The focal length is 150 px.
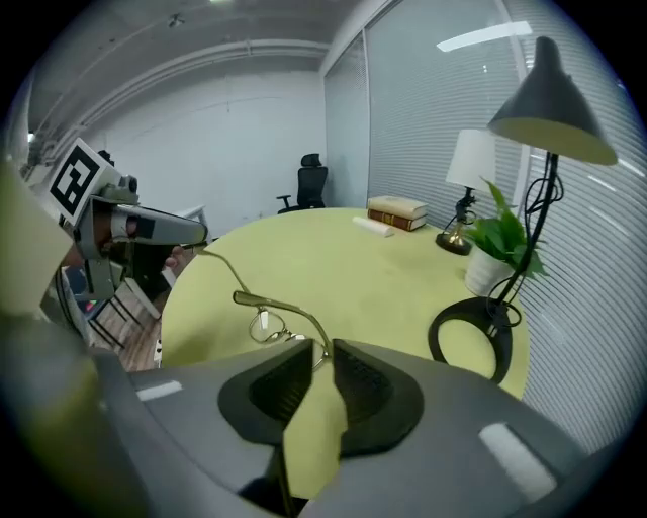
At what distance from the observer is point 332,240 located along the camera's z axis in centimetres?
49.6

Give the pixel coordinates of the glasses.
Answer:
[267, 324]

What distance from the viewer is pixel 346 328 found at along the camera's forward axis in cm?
22.0

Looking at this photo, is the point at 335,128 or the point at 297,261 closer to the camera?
the point at 297,261

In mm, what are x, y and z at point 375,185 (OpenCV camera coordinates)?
(443, -648, 1207)

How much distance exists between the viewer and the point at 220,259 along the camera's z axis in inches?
16.18

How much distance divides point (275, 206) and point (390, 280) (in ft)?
8.23

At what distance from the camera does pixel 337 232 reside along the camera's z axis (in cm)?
55.9

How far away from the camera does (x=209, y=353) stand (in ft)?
0.57

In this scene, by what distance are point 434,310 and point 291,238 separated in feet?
1.49

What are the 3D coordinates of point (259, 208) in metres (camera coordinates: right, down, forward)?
(-1.086, -0.860, 2.361)

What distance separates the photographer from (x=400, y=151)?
0.84 m

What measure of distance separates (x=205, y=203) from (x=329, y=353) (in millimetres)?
2860

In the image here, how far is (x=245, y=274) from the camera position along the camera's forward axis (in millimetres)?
343

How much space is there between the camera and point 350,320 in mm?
232

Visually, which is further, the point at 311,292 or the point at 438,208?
the point at 438,208

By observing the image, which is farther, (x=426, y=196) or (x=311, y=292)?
(x=426, y=196)

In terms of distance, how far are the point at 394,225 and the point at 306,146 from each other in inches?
88.84
